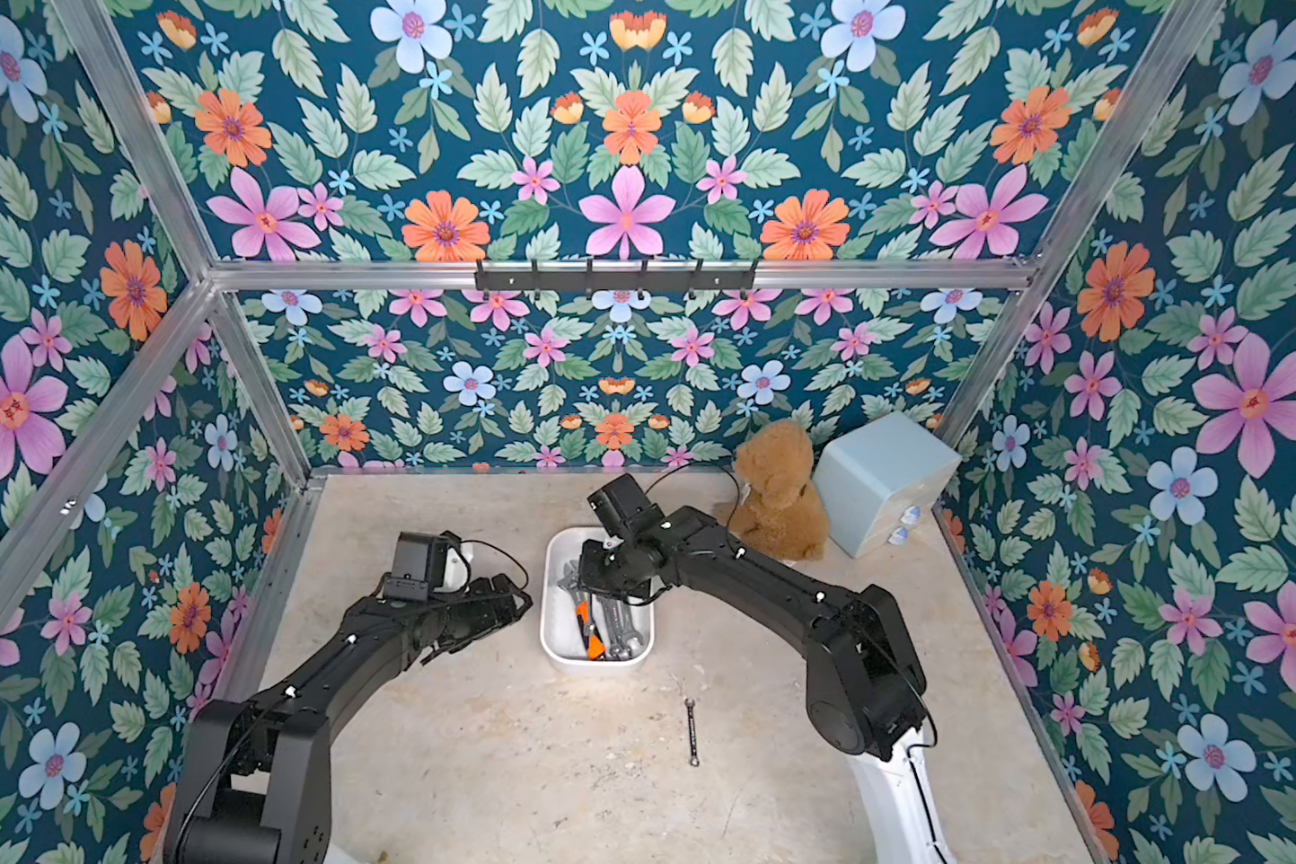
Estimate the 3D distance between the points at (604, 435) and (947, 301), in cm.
58.2
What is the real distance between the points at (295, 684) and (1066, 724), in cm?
101.1
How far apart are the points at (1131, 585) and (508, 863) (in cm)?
85.0
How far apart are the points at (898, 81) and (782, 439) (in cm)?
45.5
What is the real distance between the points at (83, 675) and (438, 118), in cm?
78.3
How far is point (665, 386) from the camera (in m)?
1.131
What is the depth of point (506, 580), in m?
0.833
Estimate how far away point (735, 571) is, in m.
0.648
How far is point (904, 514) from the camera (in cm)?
105.8
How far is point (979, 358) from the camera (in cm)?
106.6
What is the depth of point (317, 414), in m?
1.171
